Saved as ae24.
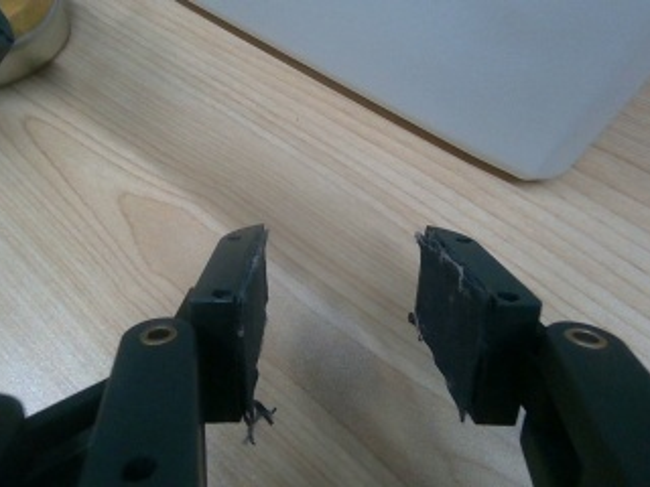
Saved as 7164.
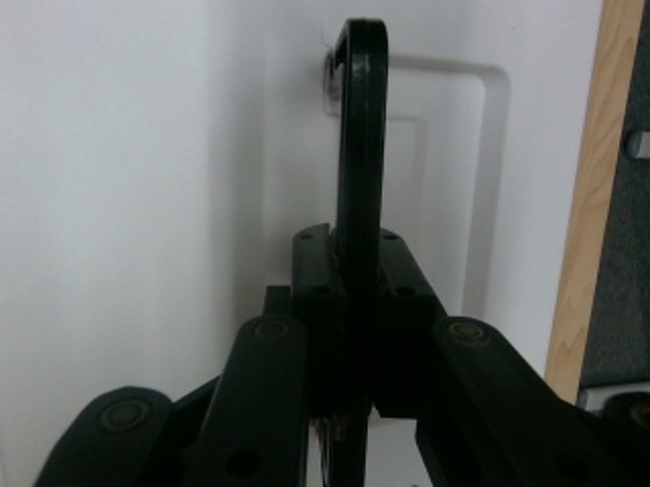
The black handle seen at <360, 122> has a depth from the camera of 3.1 inches.
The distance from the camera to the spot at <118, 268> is 6.7 inches.
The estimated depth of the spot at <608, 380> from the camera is 53.4 inches.
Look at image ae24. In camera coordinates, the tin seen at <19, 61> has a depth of 6.6 inches.
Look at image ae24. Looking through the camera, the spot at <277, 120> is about 6.6 inches away.
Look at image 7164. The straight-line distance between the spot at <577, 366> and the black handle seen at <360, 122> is 16.3 inches.
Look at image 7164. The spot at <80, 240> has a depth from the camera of 6.5 inches.
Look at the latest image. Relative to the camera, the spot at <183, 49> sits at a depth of 6.3 inches.
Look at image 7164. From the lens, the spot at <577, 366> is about 15.9 inches away.
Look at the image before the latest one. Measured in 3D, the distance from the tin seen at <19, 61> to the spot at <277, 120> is 4.1 inches.
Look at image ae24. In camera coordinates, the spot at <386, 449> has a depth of 4.5 inches.
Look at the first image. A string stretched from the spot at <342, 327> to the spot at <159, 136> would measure 3.9 inches.
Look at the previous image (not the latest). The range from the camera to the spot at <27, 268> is 5.2 inches.
